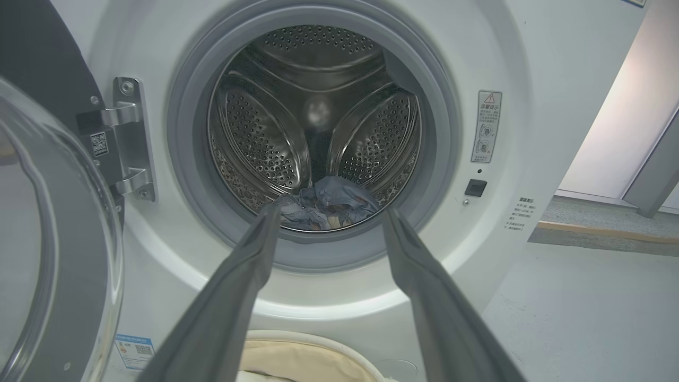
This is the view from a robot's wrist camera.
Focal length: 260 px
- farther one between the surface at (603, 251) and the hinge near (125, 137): surface at (603, 251)
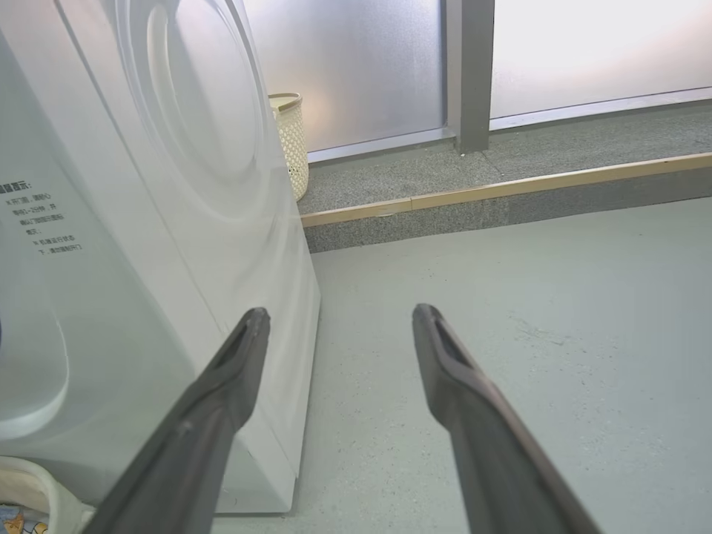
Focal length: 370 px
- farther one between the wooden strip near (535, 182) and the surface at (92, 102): wooden strip near (535, 182)
